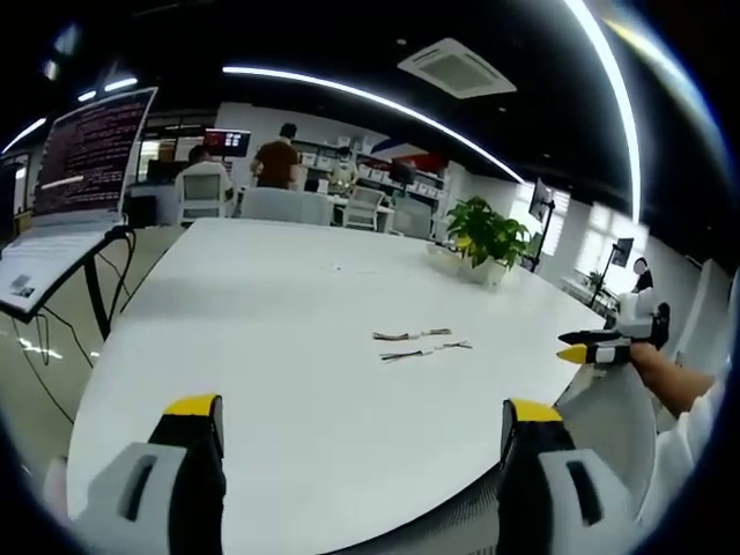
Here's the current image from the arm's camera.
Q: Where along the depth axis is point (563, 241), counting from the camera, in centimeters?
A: ~418.6 centimeters.
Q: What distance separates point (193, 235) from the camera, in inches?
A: ~26.9 inches.
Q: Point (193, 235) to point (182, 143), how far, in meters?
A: ~5.356 meters.
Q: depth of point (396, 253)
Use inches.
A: ~39.8 inches.
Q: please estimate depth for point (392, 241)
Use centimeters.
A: ~126.4 centimeters.
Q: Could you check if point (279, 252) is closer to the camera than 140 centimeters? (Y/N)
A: Y.
